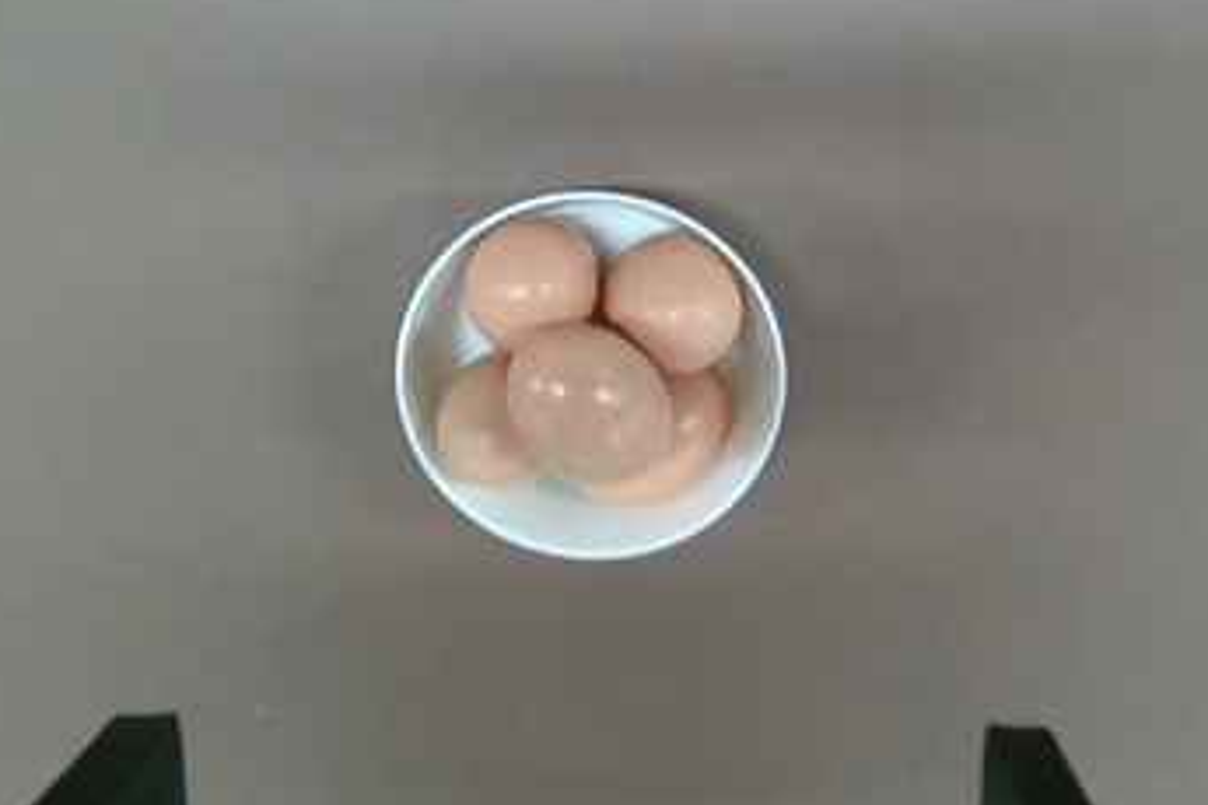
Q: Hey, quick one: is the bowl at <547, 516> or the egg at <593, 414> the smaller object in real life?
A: The egg
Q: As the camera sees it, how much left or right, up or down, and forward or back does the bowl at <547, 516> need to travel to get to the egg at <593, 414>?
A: Right: 17 mm, up: 37 mm, back: 40 mm
